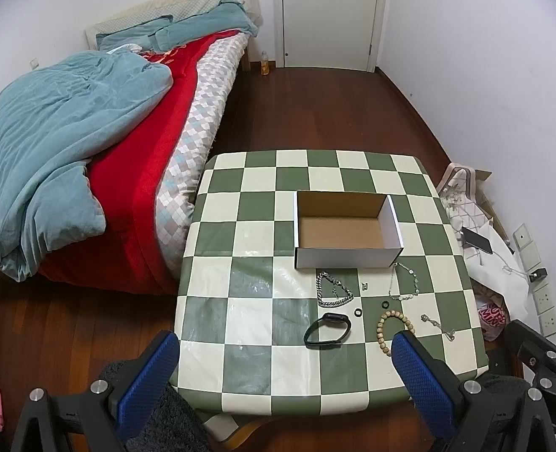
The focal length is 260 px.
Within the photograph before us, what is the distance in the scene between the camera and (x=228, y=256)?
47.4 cm

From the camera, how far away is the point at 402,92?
1.685m

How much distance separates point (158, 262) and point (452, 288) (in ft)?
2.150

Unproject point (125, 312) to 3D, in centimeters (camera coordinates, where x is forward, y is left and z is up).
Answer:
(85.1, 60.4, -32.2)

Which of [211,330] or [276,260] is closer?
[211,330]

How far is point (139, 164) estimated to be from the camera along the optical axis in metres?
0.573

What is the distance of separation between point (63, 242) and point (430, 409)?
26.12 inches

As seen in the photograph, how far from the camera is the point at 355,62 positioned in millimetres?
2047

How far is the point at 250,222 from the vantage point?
1.698 ft

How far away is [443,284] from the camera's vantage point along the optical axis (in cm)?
42.2

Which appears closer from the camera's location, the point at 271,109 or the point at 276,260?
the point at 276,260

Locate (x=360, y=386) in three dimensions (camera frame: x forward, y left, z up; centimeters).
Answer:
(33.0, -12.8, -24.5)

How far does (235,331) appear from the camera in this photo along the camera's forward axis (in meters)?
0.391

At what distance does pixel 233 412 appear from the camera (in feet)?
1.045

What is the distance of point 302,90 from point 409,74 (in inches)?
32.98

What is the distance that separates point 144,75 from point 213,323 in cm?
86.8

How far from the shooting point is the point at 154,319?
83.9 centimetres

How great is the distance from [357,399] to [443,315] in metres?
0.225

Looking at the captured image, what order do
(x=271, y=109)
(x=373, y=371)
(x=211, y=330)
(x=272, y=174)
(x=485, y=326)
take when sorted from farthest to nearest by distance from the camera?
(x=271, y=109), (x=485, y=326), (x=272, y=174), (x=211, y=330), (x=373, y=371)

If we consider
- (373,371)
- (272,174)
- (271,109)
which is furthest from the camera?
(271,109)

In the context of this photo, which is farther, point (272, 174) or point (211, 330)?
point (272, 174)

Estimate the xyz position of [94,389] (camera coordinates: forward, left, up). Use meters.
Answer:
(0.056, 0.061, -0.051)

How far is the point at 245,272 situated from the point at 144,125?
23.01 inches
